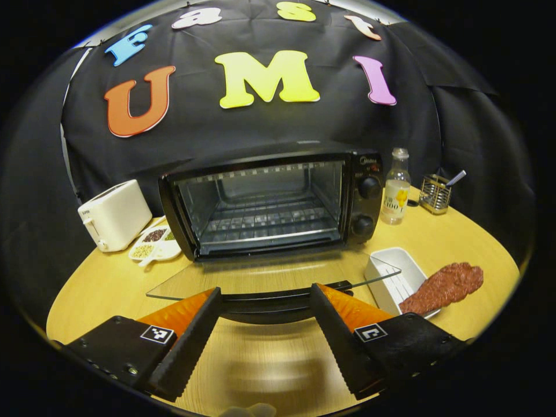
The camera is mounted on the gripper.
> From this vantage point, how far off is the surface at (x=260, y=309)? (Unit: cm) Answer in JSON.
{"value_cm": 13.8}
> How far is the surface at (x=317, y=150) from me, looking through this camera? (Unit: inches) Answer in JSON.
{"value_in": 9.5}
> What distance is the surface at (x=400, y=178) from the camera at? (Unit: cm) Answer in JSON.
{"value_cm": 32.7}
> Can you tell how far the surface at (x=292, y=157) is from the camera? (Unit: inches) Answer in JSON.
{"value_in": 9.1}
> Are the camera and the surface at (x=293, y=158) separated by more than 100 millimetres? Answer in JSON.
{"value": true}
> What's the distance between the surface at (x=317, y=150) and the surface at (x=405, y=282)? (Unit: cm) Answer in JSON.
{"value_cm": 25.8}
